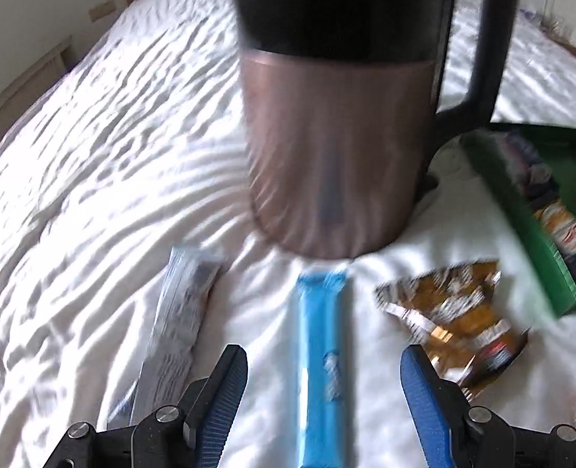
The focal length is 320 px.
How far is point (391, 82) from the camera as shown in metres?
0.151

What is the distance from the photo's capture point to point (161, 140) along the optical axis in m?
0.380

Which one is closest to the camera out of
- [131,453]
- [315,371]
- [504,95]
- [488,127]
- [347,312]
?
[131,453]

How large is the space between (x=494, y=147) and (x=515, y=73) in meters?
0.342

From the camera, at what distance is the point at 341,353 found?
0.189 m

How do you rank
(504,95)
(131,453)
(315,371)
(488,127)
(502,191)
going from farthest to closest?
(504,95) → (488,127) → (502,191) → (315,371) → (131,453)

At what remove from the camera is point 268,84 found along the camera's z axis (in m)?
0.169

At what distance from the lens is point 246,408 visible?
0.576 ft

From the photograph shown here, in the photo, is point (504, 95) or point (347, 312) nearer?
point (347, 312)

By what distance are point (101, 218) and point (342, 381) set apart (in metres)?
0.280

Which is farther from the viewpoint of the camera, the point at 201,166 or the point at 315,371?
the point at 201,166

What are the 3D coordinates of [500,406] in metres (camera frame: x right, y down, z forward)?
(0.133, 0.107, 0.147)

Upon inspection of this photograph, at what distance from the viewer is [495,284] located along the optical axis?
19.3 centimetres

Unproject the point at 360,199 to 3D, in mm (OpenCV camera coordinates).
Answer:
(51, -25, 224)

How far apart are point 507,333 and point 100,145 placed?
1.717 feet

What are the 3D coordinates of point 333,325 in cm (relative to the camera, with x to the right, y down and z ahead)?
(2.8, 5.8, 19.6)

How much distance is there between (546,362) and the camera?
156mm

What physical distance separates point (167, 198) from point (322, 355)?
8.17 inches

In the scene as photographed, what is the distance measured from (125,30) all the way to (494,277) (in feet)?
4.174

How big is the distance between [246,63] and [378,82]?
7.8cm

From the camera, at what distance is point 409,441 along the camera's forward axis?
147mm

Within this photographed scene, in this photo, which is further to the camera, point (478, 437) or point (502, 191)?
point (502, 191)

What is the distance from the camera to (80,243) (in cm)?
27.8
